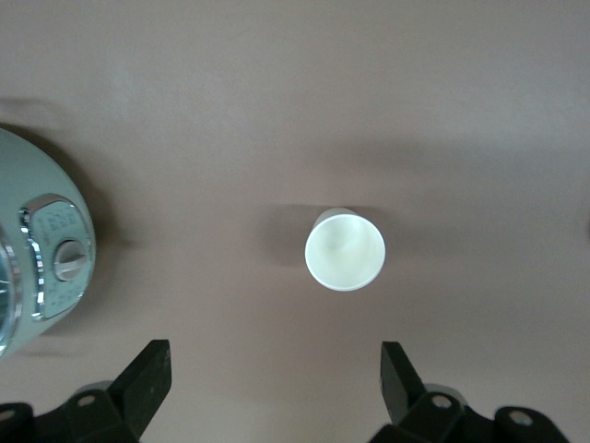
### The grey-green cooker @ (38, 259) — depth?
31.5cm

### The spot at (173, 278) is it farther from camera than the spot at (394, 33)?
Yes

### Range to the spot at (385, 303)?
45.1cm

